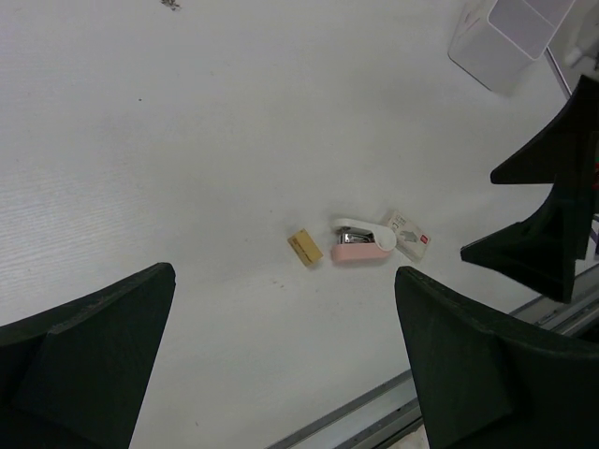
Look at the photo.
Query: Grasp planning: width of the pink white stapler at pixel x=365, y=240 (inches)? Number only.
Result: 1.4
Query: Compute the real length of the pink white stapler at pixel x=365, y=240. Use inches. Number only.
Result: 2.3
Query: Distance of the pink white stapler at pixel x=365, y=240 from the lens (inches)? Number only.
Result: 14.3
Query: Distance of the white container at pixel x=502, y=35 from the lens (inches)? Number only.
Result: 18.3
